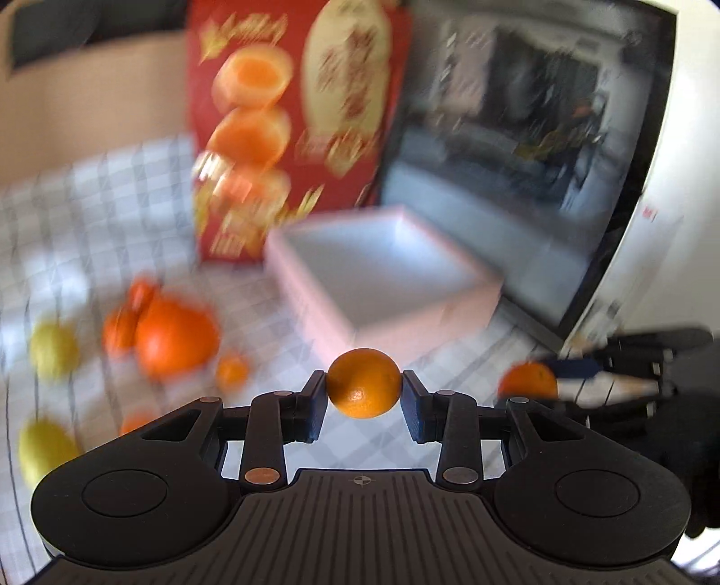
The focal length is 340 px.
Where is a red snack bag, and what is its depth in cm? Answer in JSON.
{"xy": [293, 86], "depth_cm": 30.1}
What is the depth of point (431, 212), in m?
0.44
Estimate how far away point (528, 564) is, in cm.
3.5
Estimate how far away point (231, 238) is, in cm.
38.3
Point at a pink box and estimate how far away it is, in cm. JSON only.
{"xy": [376, 279], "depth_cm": 43.2}
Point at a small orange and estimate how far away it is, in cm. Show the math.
Location: (363, 382)
Edge pixels: (363, 348), (363, 418)
Size in pixels = 418 - 348 = 70 px
Actual size ≈ 2.9 cm
Distance = focal length · actual size / size in pixels = 340 · 2.9 / 70 = 14.1 cm
